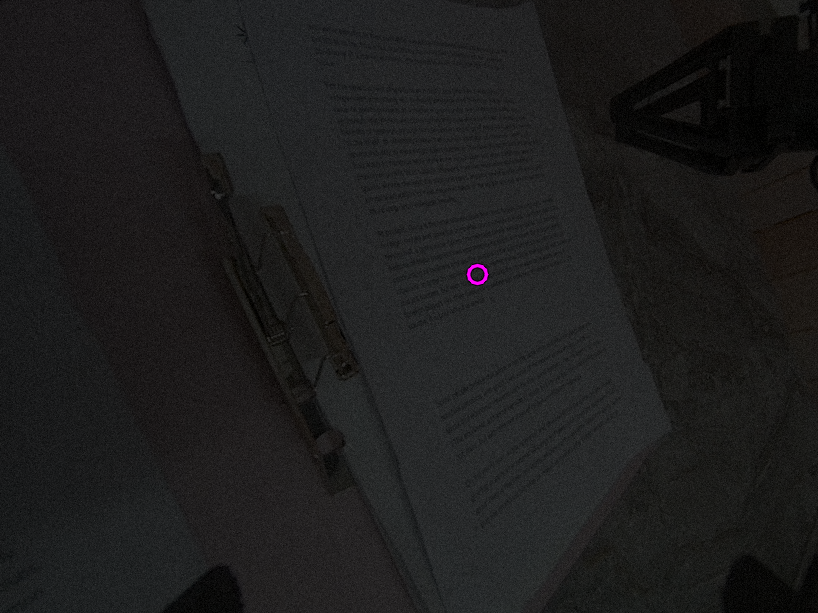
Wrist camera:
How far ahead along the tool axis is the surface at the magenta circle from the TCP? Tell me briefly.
That'd be 19.5cm.
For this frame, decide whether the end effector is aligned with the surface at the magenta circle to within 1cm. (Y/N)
N
